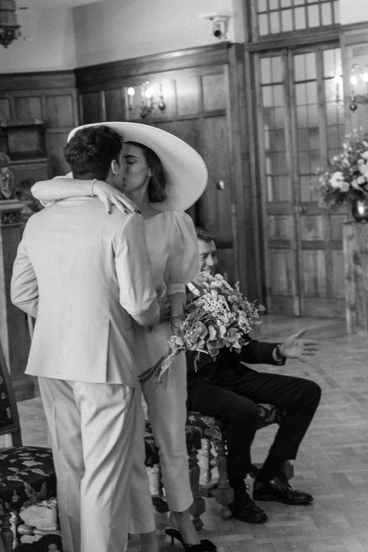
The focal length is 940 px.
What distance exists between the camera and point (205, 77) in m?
9.76

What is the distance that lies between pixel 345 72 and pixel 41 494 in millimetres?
6368

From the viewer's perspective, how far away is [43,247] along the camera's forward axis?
3015 mm

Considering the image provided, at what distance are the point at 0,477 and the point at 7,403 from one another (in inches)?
19.4

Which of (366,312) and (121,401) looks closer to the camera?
(121,401)

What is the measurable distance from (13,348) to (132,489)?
3178 millimetres

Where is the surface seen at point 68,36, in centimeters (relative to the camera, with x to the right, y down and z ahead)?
(-136, -282, 1097)

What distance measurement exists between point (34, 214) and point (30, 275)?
21cm

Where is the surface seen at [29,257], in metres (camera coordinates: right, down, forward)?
(-0.51, -0.06, 3.10)

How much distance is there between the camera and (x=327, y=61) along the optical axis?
30.0 ft

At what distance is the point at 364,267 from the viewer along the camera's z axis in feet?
27.6

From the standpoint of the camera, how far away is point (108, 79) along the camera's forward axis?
10.6 m

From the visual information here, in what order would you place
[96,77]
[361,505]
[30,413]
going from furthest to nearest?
[96,77], [30,413], [361,505]

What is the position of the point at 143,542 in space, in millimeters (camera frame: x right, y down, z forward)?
(-144, 956, 3393)

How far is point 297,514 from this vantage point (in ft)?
13.2

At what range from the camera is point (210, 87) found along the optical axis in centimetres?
974

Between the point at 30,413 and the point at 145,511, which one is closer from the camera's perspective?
the point at 145,511

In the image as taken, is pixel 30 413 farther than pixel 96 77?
No

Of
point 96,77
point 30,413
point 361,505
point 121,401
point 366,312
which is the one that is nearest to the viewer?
point 121,401

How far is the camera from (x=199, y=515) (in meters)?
3.88

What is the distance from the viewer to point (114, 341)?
2947 mm

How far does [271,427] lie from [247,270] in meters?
4.30

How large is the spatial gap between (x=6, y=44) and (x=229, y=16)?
2.28 m
